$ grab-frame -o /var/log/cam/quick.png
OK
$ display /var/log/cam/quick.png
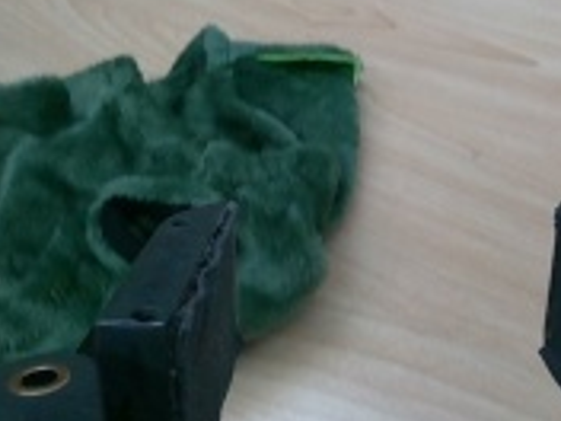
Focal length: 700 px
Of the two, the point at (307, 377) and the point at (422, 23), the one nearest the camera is the point at (307, 377).
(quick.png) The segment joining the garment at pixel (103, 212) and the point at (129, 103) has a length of 7 centimetres.
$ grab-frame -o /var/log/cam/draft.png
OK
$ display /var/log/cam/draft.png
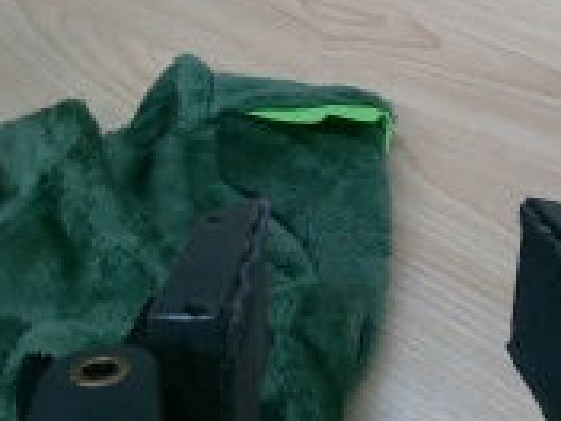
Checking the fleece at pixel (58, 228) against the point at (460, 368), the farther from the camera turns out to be the fleece at pixel (58, 228).
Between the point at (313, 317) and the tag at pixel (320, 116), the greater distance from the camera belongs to the tag at pixel (320, 116).
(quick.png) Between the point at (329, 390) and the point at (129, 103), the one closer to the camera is the point at (329, 390).
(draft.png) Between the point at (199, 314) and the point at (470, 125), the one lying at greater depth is the point at (470, 125).
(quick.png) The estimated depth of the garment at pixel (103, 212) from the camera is 25 centimetres.
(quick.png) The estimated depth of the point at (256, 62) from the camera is 29 centimetres.
